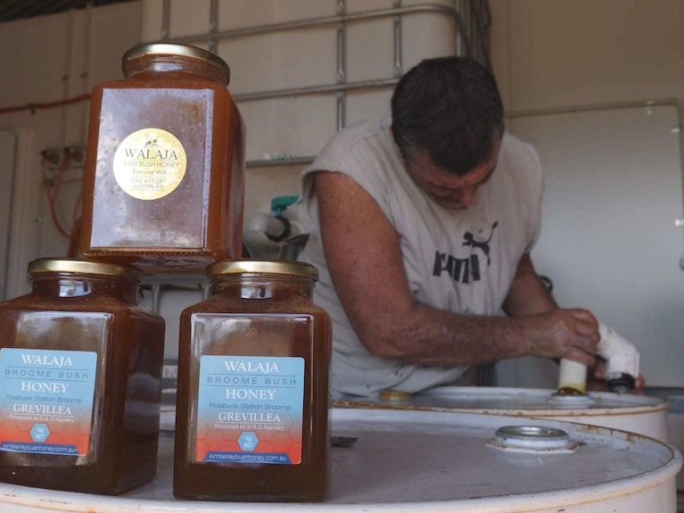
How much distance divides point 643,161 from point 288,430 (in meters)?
2.14

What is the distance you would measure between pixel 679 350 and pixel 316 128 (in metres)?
1.31

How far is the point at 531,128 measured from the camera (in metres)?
2.36

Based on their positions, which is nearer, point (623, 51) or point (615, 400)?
point (615, 400)

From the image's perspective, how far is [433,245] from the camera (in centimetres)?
132

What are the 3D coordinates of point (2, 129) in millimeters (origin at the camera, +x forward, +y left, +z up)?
(3022, 1458, 543)

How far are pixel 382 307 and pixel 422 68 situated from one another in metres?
0.44

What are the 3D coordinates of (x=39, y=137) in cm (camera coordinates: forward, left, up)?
(298, 128, 50)

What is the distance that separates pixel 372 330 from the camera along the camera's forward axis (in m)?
1.24

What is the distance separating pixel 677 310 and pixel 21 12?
3109mm

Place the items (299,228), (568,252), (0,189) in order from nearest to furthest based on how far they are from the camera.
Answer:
(299,228), (568,252), (0,189)

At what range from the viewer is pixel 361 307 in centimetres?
124

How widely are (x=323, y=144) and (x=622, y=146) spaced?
1034 millimetres

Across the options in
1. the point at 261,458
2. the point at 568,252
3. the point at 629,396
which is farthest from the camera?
the point at 568,252

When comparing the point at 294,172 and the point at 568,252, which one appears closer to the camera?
the point at 294,172

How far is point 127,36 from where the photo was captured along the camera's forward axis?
115 inches

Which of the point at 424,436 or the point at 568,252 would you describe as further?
the point at 568,252

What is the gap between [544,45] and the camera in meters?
2.39

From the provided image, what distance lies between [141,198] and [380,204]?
2.79ft

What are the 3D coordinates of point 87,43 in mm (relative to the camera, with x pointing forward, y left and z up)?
(2977, 1076, 902)

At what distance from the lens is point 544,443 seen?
0.59 metres

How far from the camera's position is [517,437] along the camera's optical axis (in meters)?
0.59

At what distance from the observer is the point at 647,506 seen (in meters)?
0.43
